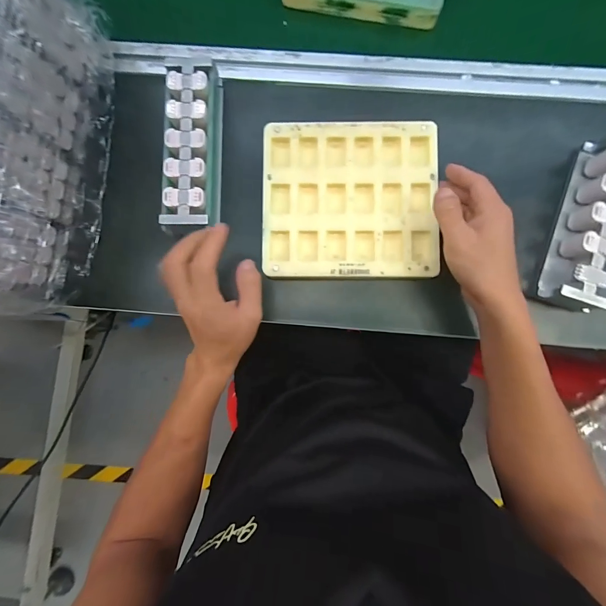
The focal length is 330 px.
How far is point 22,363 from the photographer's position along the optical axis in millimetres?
1314

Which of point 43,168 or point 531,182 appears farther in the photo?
point 531,182

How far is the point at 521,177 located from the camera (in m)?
0.410

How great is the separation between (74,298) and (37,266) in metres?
0.059

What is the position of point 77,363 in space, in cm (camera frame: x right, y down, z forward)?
(-70.2, 18.9, 102.8)

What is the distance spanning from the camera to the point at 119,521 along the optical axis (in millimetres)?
325

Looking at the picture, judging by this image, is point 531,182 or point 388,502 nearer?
point 388,502

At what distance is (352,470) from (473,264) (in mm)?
221

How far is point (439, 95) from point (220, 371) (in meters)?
0.419

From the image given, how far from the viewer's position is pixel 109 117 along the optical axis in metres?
0.403

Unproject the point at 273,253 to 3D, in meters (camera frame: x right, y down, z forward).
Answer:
(-0.034, -0.056, 0.374)

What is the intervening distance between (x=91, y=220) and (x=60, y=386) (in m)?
0.835

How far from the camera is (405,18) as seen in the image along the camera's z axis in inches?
16.43

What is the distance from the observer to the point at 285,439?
354 mm

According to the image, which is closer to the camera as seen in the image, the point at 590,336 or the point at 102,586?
the point at 102,586

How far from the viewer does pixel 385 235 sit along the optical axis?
14.70 inches

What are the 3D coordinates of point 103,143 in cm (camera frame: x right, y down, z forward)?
(-24.5, -19.6, 40.5)

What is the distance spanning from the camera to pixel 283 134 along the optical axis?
1.253ft

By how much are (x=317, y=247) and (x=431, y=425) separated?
10.14 inches

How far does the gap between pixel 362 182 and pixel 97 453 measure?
1.228 meters

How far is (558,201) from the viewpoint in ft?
1.277

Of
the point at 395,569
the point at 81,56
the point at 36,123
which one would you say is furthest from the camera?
the point at 81,56

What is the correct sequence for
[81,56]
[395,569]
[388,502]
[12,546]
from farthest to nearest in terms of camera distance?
[12,546] > [81,56] > [388,502] > [395,569]
